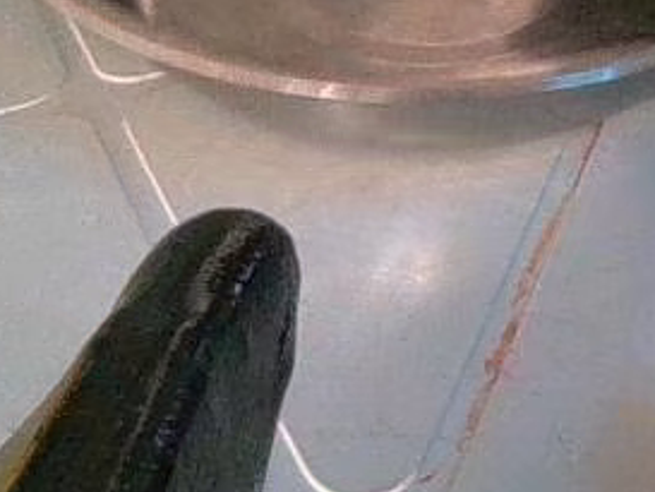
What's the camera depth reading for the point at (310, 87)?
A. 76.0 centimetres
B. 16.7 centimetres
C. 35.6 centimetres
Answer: B
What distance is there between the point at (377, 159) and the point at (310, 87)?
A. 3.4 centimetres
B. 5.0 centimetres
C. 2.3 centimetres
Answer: C
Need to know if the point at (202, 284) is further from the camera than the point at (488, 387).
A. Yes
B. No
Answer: B
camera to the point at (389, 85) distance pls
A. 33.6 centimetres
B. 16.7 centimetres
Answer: B
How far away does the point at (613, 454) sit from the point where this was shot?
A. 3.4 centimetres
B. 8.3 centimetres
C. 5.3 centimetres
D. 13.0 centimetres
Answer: D
